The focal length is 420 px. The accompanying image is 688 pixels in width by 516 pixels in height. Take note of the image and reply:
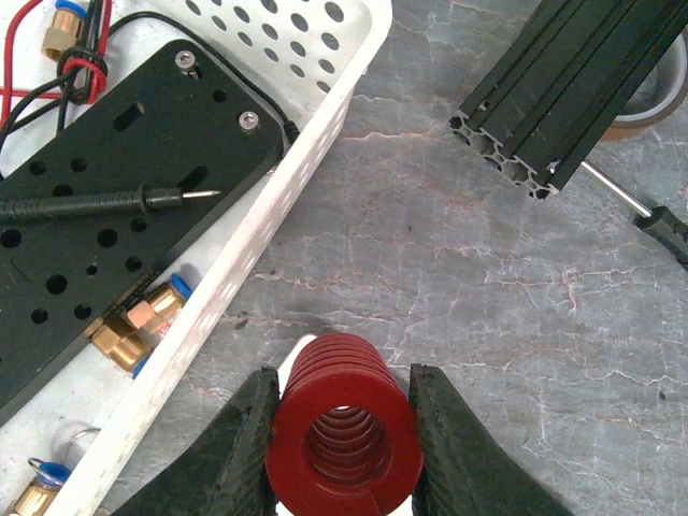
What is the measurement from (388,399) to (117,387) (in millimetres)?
162

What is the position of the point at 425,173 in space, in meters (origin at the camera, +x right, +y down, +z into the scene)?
(0.040, -0.047, 0.222)

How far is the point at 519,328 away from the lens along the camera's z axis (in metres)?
0.213

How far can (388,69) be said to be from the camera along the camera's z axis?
0.230m

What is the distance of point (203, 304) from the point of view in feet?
0.399

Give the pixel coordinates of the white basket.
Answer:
(323, 140)

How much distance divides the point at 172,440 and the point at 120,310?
0.064 meters

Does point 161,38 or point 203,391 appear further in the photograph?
point 161,38

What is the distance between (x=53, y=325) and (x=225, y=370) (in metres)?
0.073

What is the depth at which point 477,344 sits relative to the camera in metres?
0.210

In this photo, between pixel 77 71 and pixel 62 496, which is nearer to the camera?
pixel 62 496

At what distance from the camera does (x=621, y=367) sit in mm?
213

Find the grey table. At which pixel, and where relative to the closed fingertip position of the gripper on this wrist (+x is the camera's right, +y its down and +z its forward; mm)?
(462, 280), offset (57, -25, 119)

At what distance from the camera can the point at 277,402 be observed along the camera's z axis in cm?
9.1

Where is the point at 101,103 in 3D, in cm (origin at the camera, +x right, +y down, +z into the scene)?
(-11.0, -7.0, 18.4)

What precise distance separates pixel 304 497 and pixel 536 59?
8.33 inches

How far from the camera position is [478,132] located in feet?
0.646

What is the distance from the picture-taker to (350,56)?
170 millimetres

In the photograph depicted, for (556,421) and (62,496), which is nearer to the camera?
(62,496)
